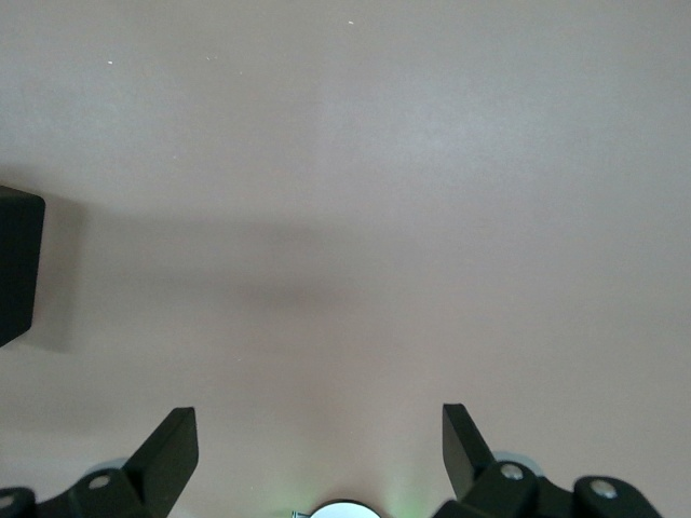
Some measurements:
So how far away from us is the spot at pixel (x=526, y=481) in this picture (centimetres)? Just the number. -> 10
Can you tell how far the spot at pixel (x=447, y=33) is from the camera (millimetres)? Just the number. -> 545
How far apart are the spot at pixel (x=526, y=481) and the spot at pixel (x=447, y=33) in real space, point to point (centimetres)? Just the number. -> 57
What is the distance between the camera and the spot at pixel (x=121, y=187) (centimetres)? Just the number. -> 61
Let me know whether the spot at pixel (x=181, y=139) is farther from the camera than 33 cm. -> yes
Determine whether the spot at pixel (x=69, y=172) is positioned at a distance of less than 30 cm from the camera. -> no
